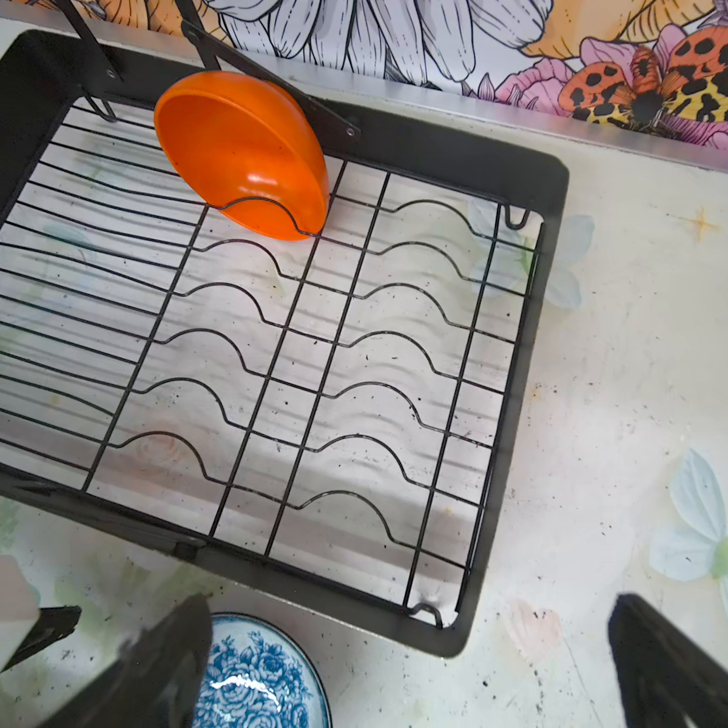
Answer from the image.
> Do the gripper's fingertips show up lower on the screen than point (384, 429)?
Yes.
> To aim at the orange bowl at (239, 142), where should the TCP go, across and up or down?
Shift 11.3 centimetres to the left and 10.1 centimetres up.
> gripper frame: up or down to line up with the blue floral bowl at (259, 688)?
In the tool frame, pointing straight at the blue floral bowl at (259, 688) requires the gripper to move down.
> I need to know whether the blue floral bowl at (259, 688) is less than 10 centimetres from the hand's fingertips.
No.
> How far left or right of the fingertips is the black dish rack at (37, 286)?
From here, 28.7 centimetres to the left.
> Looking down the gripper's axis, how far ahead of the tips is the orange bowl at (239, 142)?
25.5 centimetres along the approach axis.
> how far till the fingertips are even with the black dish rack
Roughly 25.7 centimetres.
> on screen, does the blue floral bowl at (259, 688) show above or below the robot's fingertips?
The blue floral bowl at (259, 688) appears below the robot's fingertips in the picture.
